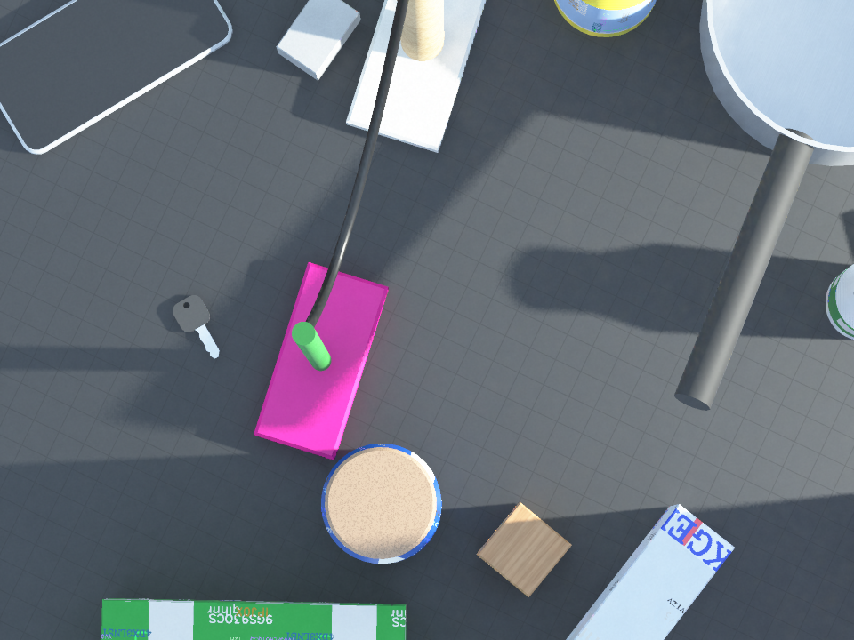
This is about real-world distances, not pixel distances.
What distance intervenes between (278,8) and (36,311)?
9.28 inches

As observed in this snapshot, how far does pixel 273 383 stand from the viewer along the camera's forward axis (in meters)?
2.096

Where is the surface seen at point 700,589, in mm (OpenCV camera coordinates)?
(158, 156, 2014)

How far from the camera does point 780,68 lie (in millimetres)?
2119

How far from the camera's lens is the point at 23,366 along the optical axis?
2113 millimetres

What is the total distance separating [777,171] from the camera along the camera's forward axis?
2.020 meters

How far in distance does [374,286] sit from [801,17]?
0.307m

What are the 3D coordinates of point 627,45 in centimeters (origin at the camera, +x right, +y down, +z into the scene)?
(12.2, -16.7, 212.4)

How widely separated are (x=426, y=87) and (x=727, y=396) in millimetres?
260

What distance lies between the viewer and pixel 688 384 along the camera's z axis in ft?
6.519

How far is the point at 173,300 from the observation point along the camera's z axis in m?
2.115

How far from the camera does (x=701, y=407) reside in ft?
6.552

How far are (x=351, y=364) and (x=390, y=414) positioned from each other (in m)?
0.040

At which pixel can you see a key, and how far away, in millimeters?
(196,321), 2110 millimeters

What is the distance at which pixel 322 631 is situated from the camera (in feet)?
6.704
